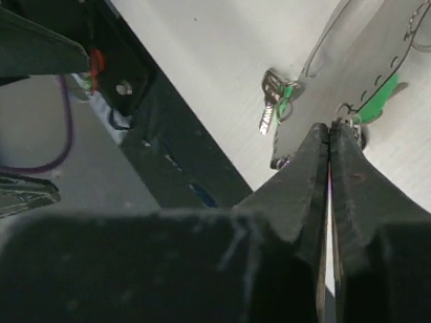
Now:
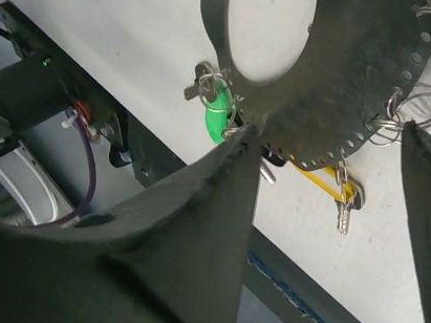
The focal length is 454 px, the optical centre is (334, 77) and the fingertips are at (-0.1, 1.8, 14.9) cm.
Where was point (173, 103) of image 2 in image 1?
[239, 83]
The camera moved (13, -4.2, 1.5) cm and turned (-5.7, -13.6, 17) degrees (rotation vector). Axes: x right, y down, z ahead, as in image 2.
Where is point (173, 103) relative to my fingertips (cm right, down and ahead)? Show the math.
In image 1: (239, 83)
Lens distortion: small
Without the rotation = (239, 83) rotated by (5.7, 13.6, -17) degrees = (346, 50)
Shift in x = 346 - 173 = 173 px
Pixels from centre = 346 - 334 = 12 px
Depth = (focal length × move right - pixels from centre × move ahead) / shift = (454 × 13 - 12 × 1.5) / 173 = (5902 - 18) / 173 = 5884 / 173 = 34.0 cm
Right of the camera = (x - centre x) × depth / focal length = (173 - 334) × 34.0 / 454 = -12.1 cm
Down from the camera = (y - centre y) × depth / focal length = (103 - 77) × 34.0 / 454 = 1.9 cm
From the fingertips = (right, down, depth) - fingertips = (-12.1, 1.9, 34.0) - (-0.1, 1.8, 14.9) = (-12.0, 0.1, 19.1) cm
Between the fingers? no
